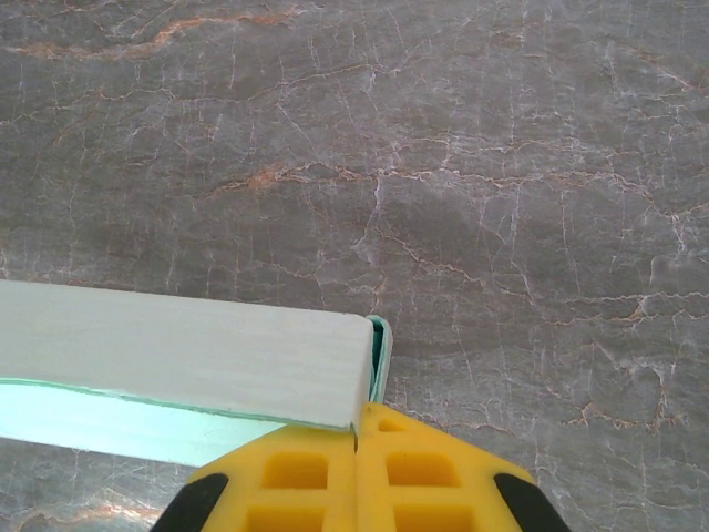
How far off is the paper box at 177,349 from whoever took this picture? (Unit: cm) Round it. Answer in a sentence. The paper box at 177,349 sits 9 cm from the camera.
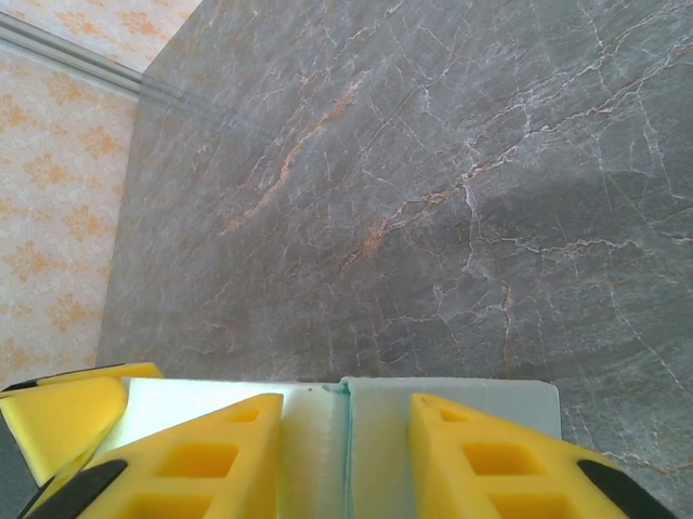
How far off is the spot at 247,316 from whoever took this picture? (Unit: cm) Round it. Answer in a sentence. The spot at 247,316 sits 31 cm from the camera.
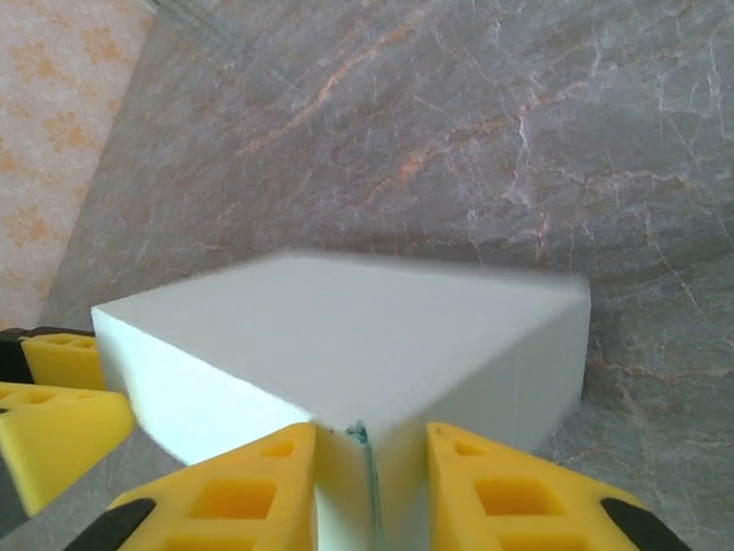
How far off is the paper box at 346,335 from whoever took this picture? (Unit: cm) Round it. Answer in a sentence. The paper box at 346,335 sits 13 cm from the camera.
